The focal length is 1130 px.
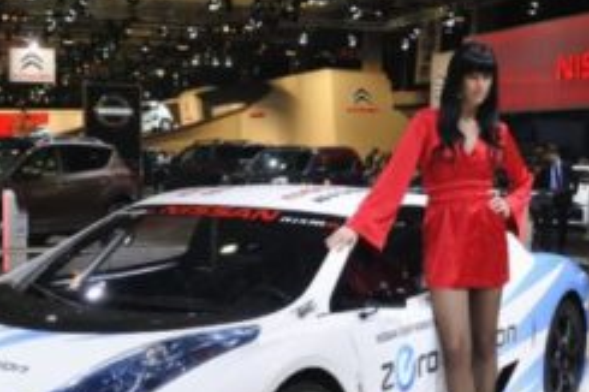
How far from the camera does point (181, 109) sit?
4712cm

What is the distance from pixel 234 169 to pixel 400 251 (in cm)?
1718

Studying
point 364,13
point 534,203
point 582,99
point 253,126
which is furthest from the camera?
point 253,126

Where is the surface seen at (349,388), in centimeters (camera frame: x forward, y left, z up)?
(386, -19, -67)

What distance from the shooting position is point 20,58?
26.3 metres

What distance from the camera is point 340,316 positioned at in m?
3.93

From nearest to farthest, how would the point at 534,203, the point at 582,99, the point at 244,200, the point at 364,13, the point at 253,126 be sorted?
1. the point at 244,200
2. the point at 534,203
3. the point at 582,99
4. the point at 364,13
5. the point at 253,126

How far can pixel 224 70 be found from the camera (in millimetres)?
50998

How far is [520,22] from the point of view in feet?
104

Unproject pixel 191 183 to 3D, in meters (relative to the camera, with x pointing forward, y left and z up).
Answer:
(21.98, 1.99, 0.22)

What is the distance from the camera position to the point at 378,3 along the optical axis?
34783 mm

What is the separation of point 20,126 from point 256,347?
106 feet

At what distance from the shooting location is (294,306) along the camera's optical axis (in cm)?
383

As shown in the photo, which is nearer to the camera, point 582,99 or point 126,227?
point 126,227

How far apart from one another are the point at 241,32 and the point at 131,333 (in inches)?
1369

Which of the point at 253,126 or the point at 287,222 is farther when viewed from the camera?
the point at 253,126

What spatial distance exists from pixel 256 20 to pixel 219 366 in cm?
2931

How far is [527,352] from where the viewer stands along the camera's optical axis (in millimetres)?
5246

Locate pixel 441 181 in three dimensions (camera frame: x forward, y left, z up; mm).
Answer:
(4516, -588, 56)

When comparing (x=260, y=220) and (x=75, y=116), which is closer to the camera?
(x=260, y=220)

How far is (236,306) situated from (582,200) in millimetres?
15066

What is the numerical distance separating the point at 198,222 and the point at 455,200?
3.63 ft

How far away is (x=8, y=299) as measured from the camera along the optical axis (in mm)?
4381
